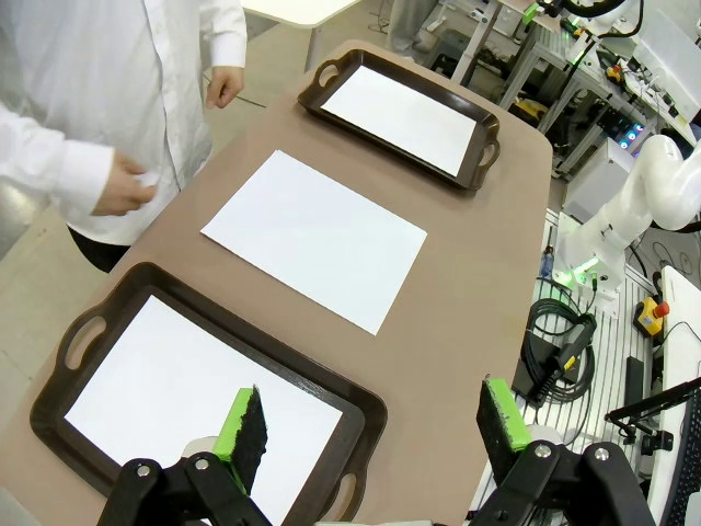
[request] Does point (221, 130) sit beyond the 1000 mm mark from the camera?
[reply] yep
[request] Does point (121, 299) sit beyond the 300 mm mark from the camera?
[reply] yep
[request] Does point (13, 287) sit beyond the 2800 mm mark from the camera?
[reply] nope
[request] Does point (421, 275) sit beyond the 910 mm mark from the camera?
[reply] nope
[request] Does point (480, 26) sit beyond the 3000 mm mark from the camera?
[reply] nope
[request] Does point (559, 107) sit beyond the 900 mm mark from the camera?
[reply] yep
